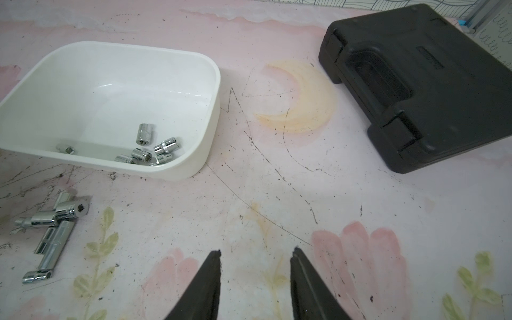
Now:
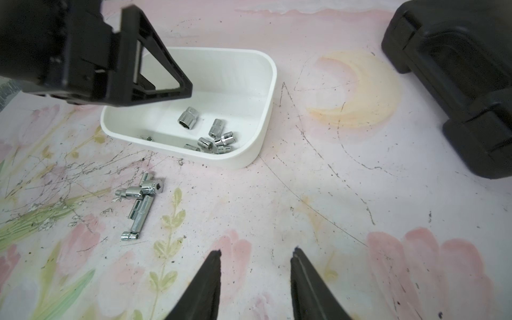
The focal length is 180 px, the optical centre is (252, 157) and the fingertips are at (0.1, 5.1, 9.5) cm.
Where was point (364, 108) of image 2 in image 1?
[306, 114]
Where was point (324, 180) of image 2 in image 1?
[272, 185]
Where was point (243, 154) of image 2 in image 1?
[186, 162]
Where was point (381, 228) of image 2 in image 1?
[323, 226]
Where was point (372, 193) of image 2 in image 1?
[314, 194]
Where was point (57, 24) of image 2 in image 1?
out of view
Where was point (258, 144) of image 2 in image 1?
[204, 152]
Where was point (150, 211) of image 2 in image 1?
[69, 239]
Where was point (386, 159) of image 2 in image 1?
[325, 161]
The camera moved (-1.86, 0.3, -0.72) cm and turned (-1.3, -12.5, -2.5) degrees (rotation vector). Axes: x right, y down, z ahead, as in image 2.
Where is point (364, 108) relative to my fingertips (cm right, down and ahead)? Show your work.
Same point in image 1: (306, 114)
Lens distortion: small
Without the rotation = (306, 114) rotated by (1.3, 12.5, 2.5) degrees = (355, 109)
Shift in x = 355 − 364 = -9 px, too small to triangulate
Estimated depth ≈ 26.5 cm
Right of the camera ≈ 16.5 cm
Down from the camera ≈ -6.7 cm
From the fingertips = (right, down, depth) − fingertips = (16.5, -6.7, 26.5) − (0.1, 5.1, 9.5) = (16.4, -11.8, 17.0) cm
Would the fingertips close on that exact spot? no
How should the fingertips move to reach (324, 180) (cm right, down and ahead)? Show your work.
Same point in image 1: (272, 185)
Lens distortion: small
Without the rotation = (272, 185) rotated by (1.3, 12.5, 2.5) degrees = (312, 184)
Shift in x = 312 − 324 = -12 px
Pixels from centre = 312 − 252 = 60 px
Depth = (focal length × move right − pixels from centre × move ahead) / shift = (180 × (-1.86) − 60 × (-0.72)) / (-12) = (-334.8 − (-43.2)) / (-12) = -291.6 / (-12) = 24.3 cm
Right of the camera = (x − centre x) × depth / focal length = (324 − 252) × 24.3 / 180 = 9.7 cm
Down from the camera = (y − centre y) × depth / focal length = (180 − 157) × 24.3 / 180 = 3.1 cm
From the fingertips = (right, down, depth) − fingertips = (9.7, 3.1, 24.3) − (0.1, 5.1, 9.5) = (9.6, -2.0, 14.8) cm
Would the fingertips close on that exact spot? no
